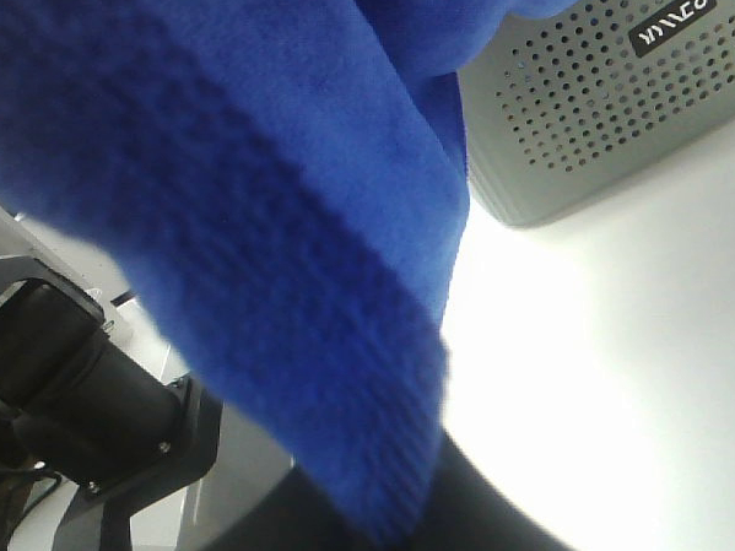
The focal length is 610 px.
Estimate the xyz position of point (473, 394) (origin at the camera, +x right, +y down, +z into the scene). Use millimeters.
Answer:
(71, 80, 412)

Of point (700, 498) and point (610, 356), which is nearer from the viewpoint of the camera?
point (700, 498)

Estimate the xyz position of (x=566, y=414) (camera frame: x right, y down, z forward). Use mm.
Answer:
(117, 82, 364)

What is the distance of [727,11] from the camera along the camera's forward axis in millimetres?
395

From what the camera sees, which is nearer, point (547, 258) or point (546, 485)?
point (546, 485)

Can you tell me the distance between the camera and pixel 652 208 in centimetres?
44.3

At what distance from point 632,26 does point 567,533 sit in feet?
1.005

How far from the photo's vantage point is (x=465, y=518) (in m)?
0.072

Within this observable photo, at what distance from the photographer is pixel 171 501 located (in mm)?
510

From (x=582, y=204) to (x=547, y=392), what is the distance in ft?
0.580

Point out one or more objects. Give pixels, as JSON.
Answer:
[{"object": "thick hem", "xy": [401, 356]}]

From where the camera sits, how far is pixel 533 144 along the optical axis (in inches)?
17.40

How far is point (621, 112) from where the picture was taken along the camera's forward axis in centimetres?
43.4

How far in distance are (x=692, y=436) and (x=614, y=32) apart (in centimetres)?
24.9

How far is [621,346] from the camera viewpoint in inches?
14.76

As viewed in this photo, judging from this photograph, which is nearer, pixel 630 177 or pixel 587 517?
pixel 587 517

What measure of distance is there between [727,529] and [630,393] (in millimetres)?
87

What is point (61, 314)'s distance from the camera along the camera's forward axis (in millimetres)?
425
